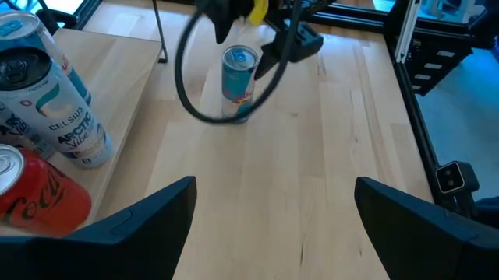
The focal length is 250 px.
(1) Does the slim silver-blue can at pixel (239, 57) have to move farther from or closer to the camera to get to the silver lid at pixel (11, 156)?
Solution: closer
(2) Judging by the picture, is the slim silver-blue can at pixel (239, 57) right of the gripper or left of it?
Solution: left
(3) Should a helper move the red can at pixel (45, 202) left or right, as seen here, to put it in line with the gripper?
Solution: right
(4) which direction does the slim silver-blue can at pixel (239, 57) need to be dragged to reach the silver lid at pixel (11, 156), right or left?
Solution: left
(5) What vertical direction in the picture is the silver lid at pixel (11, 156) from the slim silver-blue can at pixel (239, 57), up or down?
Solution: down
